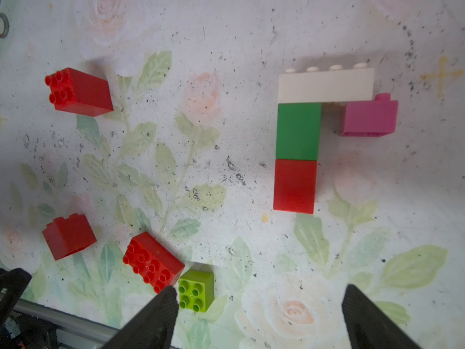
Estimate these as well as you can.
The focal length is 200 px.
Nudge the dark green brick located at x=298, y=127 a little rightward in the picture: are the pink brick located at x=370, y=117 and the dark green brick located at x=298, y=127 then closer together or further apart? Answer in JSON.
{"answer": "closer together"}

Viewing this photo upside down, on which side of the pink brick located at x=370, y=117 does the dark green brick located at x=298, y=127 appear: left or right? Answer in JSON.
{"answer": "right"}

